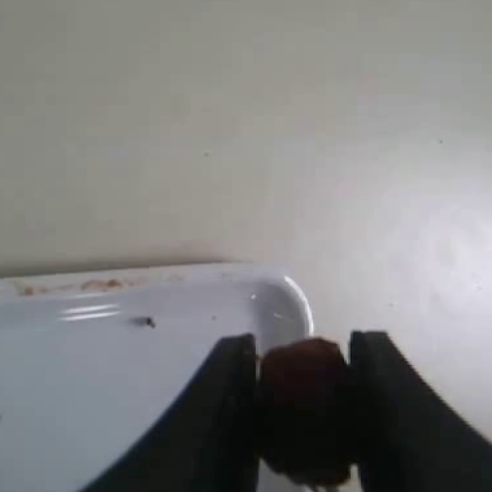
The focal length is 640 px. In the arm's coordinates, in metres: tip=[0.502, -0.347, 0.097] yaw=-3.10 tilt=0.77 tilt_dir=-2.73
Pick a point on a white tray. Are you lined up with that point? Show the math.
White tray: at (4, 373)
Spot straight below the gripper: (301, 381)
Gap right in the image ≈ -0.018 m
Gap up in the image ≈ -0.023 m
Image right, in the arm's axes = (cos(yaw), sin(yaw)) = (cos(-3.10), sin(-3.10)) = (-0.999, -0.042)
Image up, in the arm's axes = (-sin(yaw), cos(yaw)) = (0.042, -0.999)
Move = gap right * image right + gap up * image up = -0.018 * (-0.999, -0.042) + (-0.023) * (0.042, -0.999) = (0.017, 0.024) m
Goal = tip + move = (0.502, -0.347) + (0.017, 0.024) = (0.519, -0.323) m
Distance to move = sqrt(0.017^2 + 0.024^2) = 0.029 m
Lined up (within 0.02 m)? 0.029 >= 0.02, so no
